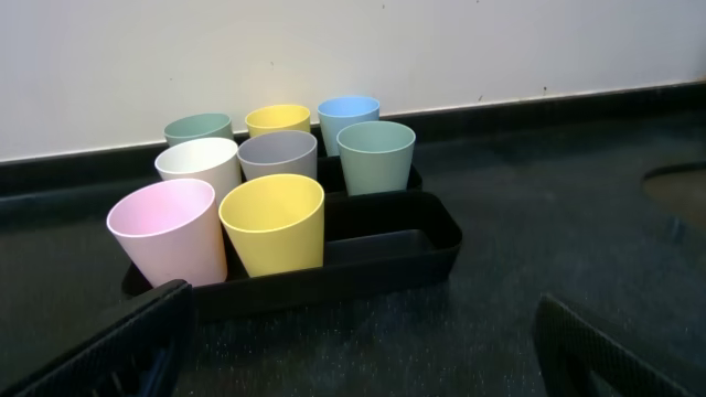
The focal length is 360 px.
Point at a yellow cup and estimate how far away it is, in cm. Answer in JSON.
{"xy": [270, 211], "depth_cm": 28.7}
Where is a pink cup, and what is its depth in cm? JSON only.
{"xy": [162, 221], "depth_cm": 28.2}
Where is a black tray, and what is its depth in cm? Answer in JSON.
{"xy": [393, 232], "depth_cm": 35.1}
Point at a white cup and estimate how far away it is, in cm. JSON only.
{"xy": [178, 160], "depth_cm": 34.9}
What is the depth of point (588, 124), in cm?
55.4
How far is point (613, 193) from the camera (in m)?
0.397
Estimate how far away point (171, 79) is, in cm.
43.6
